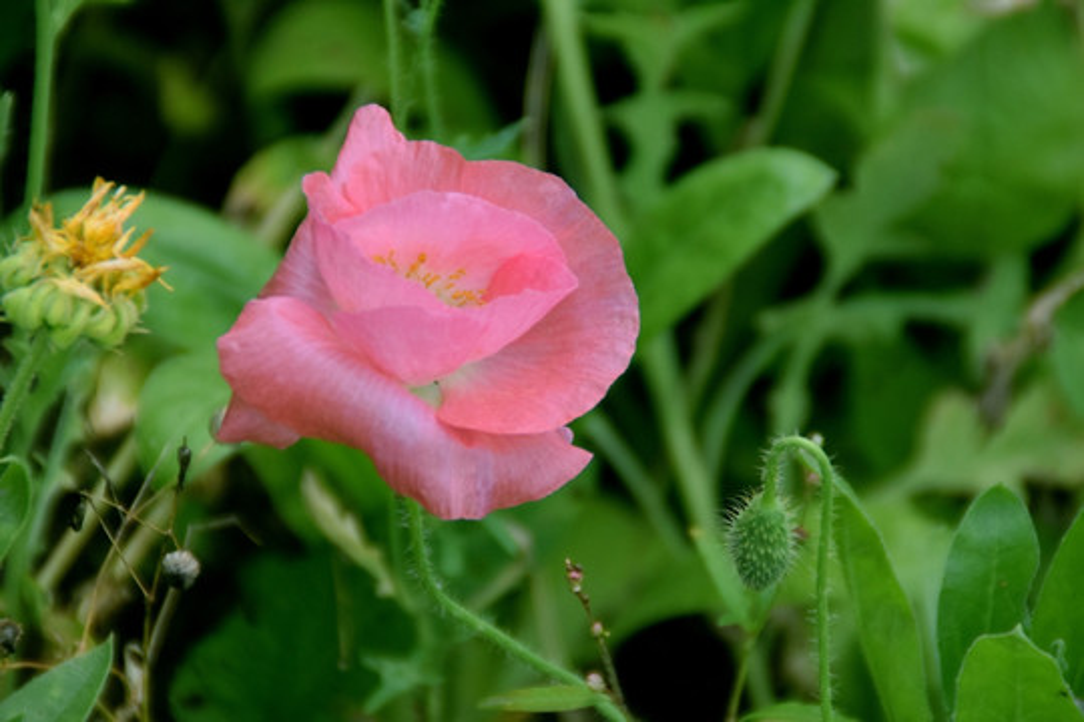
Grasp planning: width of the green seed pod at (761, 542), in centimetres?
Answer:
Roughly 1.1 cm.
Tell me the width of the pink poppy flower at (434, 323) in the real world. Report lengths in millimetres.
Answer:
Roughly 62 mm.
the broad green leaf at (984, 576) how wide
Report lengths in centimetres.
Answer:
Roughly 1.5 cm.
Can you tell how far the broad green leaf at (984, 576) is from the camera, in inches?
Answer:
Roughly 15.4 in.
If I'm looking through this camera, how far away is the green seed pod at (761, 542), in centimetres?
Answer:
Roughly 36.2 cm.
